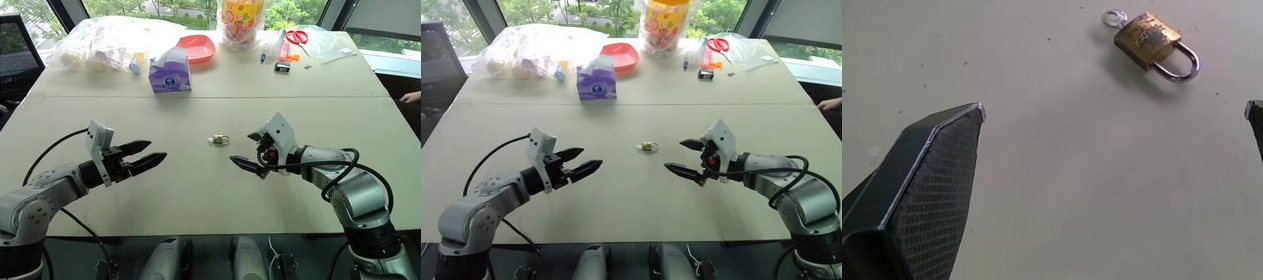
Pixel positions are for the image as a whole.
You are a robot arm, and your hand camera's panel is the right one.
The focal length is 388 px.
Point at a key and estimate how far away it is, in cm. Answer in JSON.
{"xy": [1113, 16], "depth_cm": 20.8}
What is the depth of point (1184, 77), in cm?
18.2
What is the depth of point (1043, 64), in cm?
19.4
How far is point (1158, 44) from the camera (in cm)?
18.7
